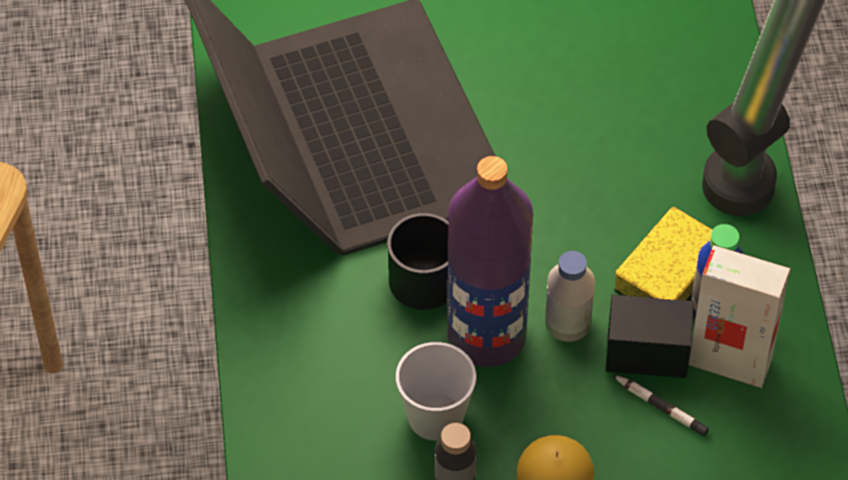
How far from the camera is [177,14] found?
423.7 centimetres

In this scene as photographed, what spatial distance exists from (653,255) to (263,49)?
1.791 feet

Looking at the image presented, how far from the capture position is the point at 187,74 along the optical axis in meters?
4.168

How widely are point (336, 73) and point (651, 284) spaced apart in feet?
1.559

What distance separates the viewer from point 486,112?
3088 millimetres

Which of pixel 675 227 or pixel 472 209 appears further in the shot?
pixel 675 227

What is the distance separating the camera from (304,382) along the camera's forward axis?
2880 mm

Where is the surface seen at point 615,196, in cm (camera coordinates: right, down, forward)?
(22.0, -5.0, 302.0)

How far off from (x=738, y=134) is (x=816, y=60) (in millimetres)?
1334

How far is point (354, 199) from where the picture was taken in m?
3.002

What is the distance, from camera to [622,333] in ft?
9.303

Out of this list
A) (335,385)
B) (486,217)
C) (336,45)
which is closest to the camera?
(486,217)

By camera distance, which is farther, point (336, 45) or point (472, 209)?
point (336, 45)

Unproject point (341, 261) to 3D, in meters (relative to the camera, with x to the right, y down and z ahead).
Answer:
(-0.093, 0.024, 2.970)

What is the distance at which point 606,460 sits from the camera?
9.265ft

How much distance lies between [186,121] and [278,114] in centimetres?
109.4

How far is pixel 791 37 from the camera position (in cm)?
272.2
